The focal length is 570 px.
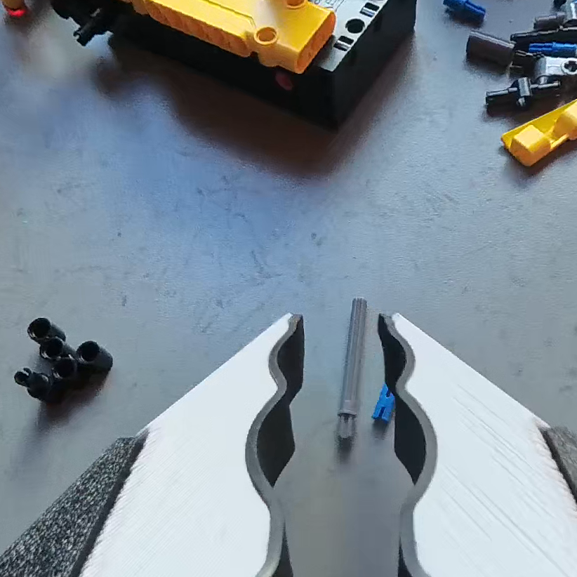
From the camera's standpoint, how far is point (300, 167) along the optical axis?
0.662ft

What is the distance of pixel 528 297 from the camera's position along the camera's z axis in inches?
6.50

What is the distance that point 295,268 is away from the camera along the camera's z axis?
0.18 meters

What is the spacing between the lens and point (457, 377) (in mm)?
107

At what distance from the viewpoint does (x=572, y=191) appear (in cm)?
18.0

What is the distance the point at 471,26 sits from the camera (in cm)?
22.0

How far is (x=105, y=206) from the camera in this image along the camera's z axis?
206 mm

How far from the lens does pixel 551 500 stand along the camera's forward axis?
7.5 cm

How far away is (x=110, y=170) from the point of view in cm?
21.3
